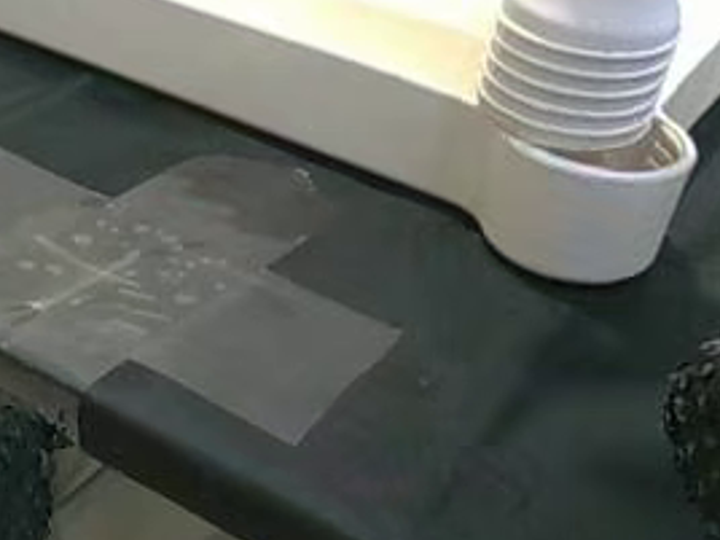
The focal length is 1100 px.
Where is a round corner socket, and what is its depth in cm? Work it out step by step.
Position in the image: (578, 218)
Edge pixels: (476, 210), (680, 197)
Span in pixels = √((680 - 476)² + (210 - 197)²) = 204 px
Real span ≈ 5.2 cm
Distance from the camera = focal length × real span / span in pixels = 1100 × 5.2 / 204 = 28.0 cm
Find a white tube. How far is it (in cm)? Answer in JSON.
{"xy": [587, 38], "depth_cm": 27.3}
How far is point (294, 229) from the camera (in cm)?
29.8
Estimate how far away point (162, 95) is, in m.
0.37
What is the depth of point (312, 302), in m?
0.27
